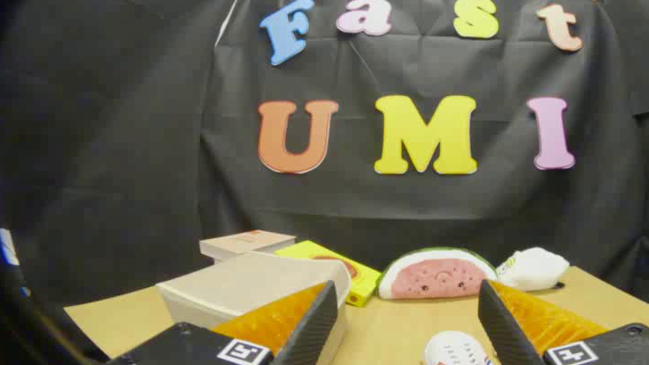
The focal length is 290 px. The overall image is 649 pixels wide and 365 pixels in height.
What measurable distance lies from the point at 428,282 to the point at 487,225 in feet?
1.400

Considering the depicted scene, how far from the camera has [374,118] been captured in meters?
1.035

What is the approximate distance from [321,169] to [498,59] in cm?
84.7

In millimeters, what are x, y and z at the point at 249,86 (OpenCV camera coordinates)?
(-362, -465, 1212)

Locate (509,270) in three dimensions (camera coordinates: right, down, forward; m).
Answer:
(0.430, 0.266, 0.584)

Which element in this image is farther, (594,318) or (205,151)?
(205,151)

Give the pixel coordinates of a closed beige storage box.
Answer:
(237, 291)

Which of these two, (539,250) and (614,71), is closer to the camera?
(539,250)

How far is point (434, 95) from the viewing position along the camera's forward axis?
96.0 cm

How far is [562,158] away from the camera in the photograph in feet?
2.580

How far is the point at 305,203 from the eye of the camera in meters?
1.096

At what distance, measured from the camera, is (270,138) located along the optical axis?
45.70 inches

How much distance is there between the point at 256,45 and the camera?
1232 millimetres

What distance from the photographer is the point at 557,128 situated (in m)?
0.792

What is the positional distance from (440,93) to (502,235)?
0.641 m

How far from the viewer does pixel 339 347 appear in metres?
0.427

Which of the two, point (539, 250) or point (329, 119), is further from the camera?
point (329, 119)

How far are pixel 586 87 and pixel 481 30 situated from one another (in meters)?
0.518
